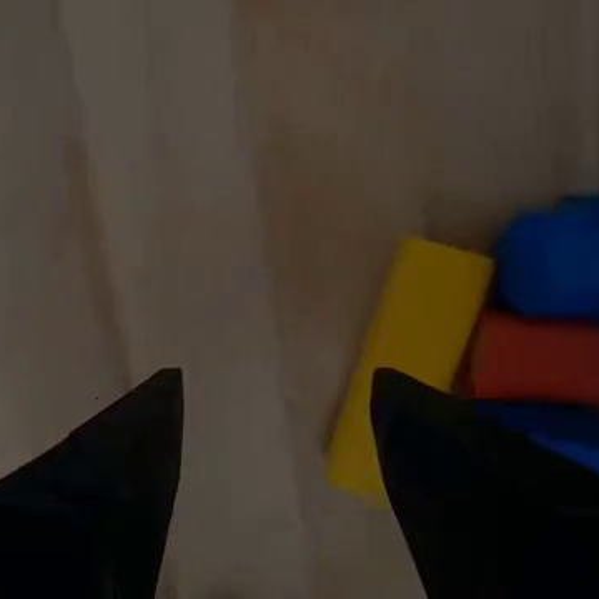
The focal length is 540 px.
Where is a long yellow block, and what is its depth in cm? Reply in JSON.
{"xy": [436, 285], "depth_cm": 14.7}
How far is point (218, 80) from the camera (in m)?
0.152
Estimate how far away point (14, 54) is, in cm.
15.6
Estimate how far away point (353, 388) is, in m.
0.166
